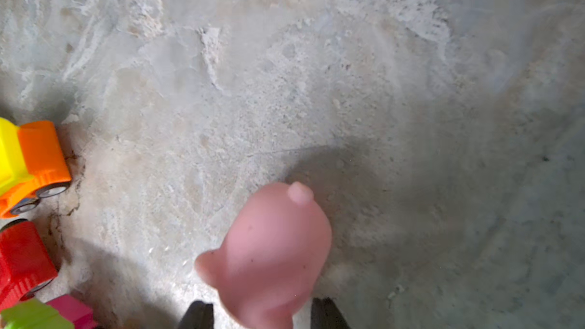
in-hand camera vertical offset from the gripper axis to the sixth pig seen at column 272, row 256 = 2 centimetres up
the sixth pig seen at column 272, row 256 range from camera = 9 centimetres
